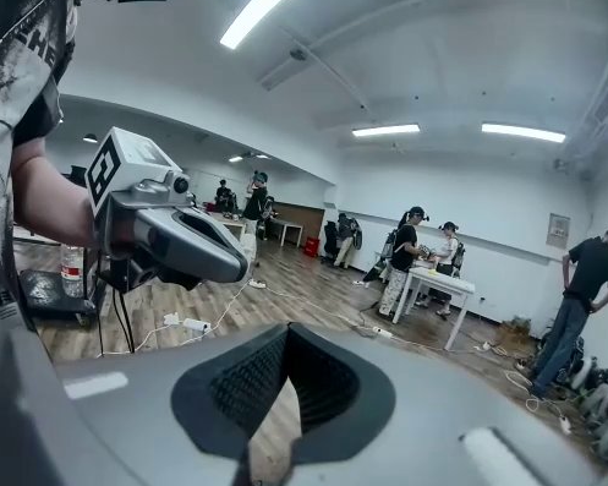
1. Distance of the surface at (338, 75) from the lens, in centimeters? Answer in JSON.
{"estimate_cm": 228.5}
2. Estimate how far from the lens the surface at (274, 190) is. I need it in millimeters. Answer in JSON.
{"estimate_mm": 6080}
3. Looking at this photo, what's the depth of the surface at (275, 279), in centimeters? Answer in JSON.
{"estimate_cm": 300.9}
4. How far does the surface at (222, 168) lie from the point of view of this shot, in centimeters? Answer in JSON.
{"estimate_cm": 527.1}
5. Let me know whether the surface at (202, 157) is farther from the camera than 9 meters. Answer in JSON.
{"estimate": false}
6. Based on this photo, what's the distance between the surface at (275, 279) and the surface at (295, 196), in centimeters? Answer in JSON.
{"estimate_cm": 387.9}
